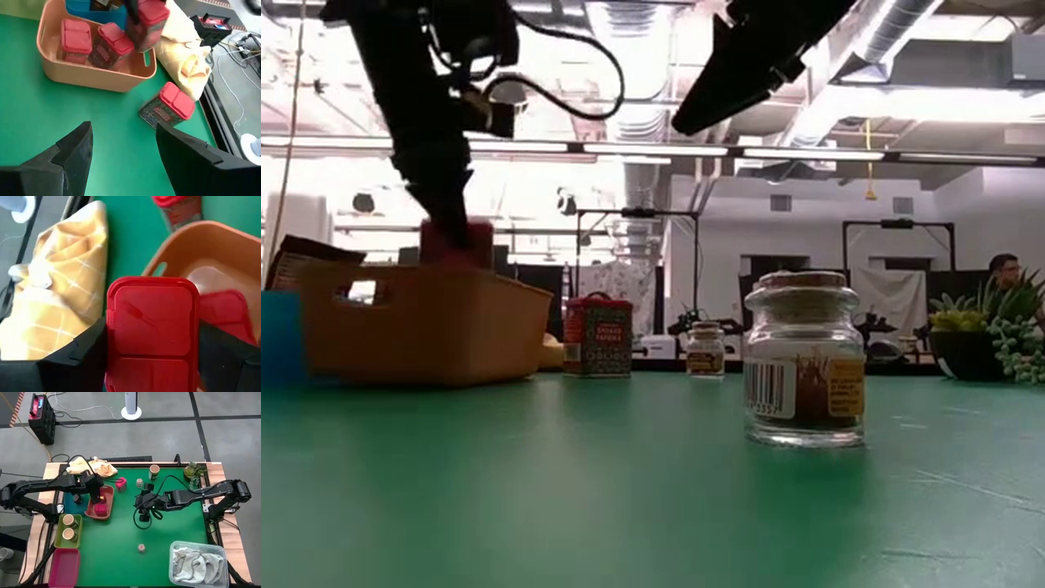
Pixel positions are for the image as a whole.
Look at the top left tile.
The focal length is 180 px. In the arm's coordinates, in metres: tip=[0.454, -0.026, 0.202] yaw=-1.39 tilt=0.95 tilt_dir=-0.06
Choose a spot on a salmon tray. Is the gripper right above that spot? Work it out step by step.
Salmon tray: pixel (56, 68)
Going straight down, the gripper lands at: (75, 174)
Offset right in the picture ≈ -0.057 m
Offset up in the picture ≈ 0.140 m
Picture right, in the arm's axes = (cos(yaw), sin(yaw)) = (cos(-1.39), sin(-1.39)) = (0.180, -0.984)
Picture up, in the arm's axes = (-sin(yaw), cos(yaw)) = (0.984, 0.180)
Move = offset right · picture right + offset up · picture up = -0.057 · (0.180, -0.984) + 0.140 · (0.984, 0.180) = (0.128, 0.081) m
Target = tip + move = (0.454, -0.026) + (0.128, 0.081) = (0.582, 0.055) m
Length of the move = √(0.128² + 0.081²) = 0.151 m
Lined up (within 0.02 m)? 0.151 ≥ 0.02, so no
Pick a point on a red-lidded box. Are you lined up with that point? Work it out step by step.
Red-lidded box: pixel (168, 108)
Going straight down, the gripper lands at: (75, 174)
Offset right in the picture ≈ 0.135 m
Offset up in the picture ≈ 0.102 m
Picture right, in the arm's axes = (cos(yaw), sin(yaw)) = (cos(-1.39), sin(-1.39)) = (0.180, -0.984)
Picture up, in the arm's axes = (-sin(yaw), cos(yaw)) = (0.984, 0.180)
Move = offset right · picture right + offset up · picture up = 0.135 · (0.180, -0.984) + 0.102 · (0.984, 0.180) = (0.125, -0.114) m
Target = tip + move = (0.454, -0.026) + (0.125, -0.114) = (0.579, -0.140) m
Length of the move = √(0.125² + (-0.114)²) = 0.169 m
Lined up (within 0.02 m)? 0.169 ≥ 0.02, so no
